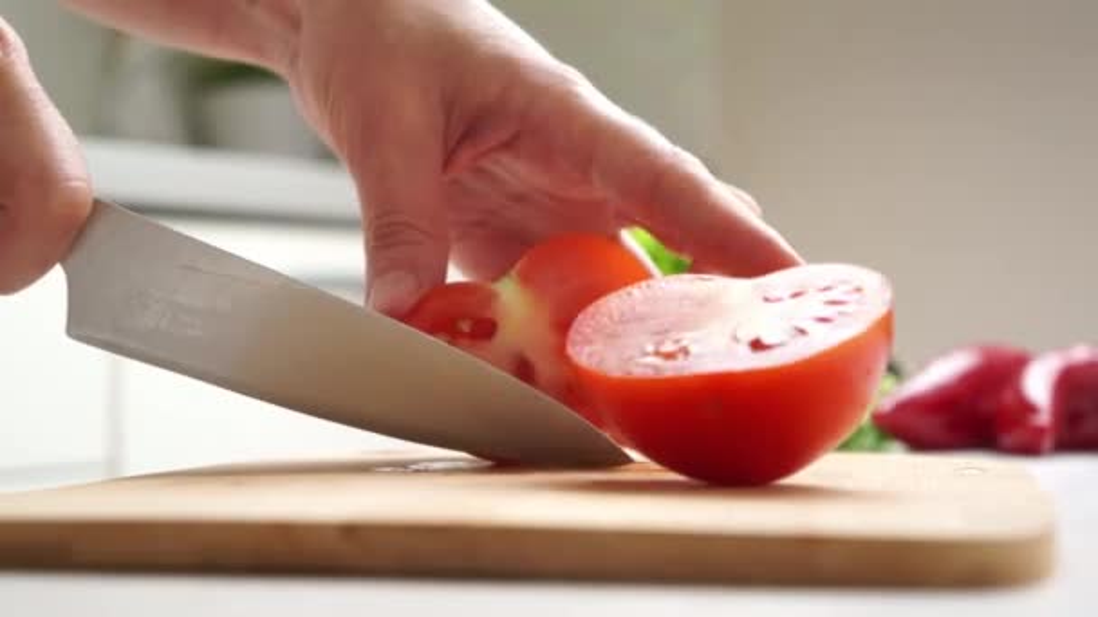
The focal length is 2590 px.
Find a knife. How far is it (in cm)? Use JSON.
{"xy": [300, 347], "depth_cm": 70.7}
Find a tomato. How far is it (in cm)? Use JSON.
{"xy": [737, 367], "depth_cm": 64.5}
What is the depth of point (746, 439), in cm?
64.4
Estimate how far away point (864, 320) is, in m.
0.654
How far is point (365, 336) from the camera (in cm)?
70.3
